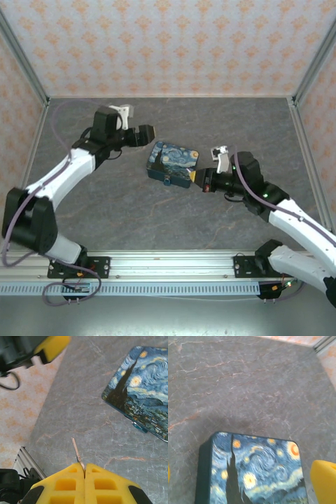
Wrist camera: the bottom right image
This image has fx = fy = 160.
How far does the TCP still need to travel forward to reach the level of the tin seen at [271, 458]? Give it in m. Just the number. 0.125
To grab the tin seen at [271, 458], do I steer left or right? right
